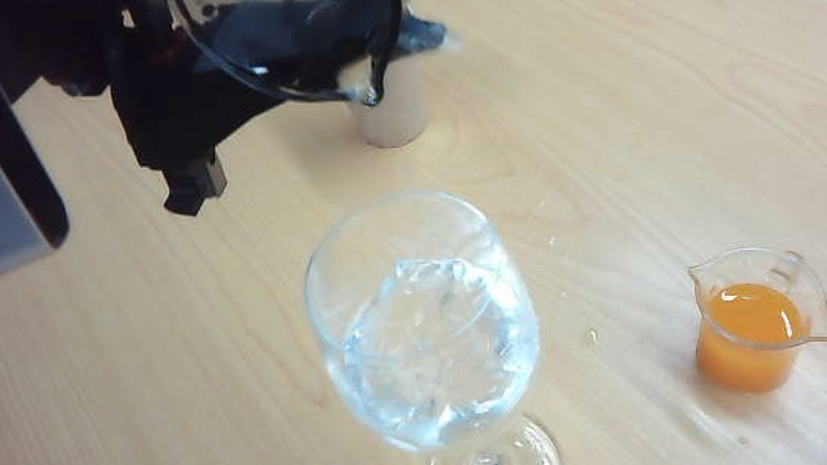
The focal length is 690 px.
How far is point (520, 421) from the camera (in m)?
0.389
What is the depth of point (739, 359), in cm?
35.3
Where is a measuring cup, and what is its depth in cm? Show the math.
Position in the image: (740, 355)
Opposite edges: (757, 249), (769, 389)
Span in pixels = √((769 − 757)² + (389 − 249)²) = 141 px
True span ≈ 7.4 cm
Distance = focal length × true span ÷ span in pixels = 690 × 7.4 ÷ 141 = 36.2 cm
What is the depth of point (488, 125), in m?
0.540
